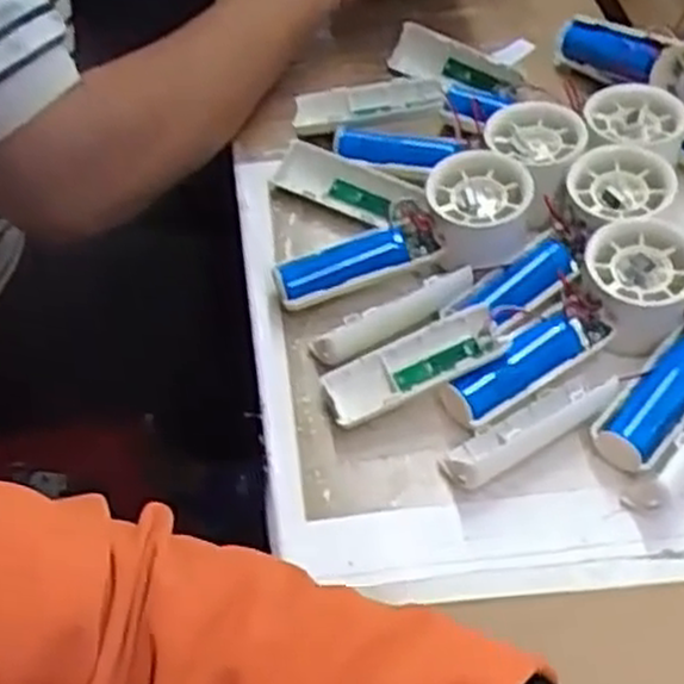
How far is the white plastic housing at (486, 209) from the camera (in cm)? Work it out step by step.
Endpoints: (479, 149), (479, 268)
Real size: about 6.7 cm
Apparent size = 268 - 149 = 119 px
Focal length: about 950 px
Distance = focal length * real size / apparent size = 950 * 6.7 / 119 = 53.5 cm
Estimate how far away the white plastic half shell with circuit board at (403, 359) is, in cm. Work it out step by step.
Endpoints: (328, 406), (494, 326)
Real size: about 9.6 cm
Apparent size = sqrt((494 - 328)^2 + (406 - 326)^2) = 184 px
Distance = focal length * real size / apparent size = 950 * 9.6 / 184 = 49.6 cm
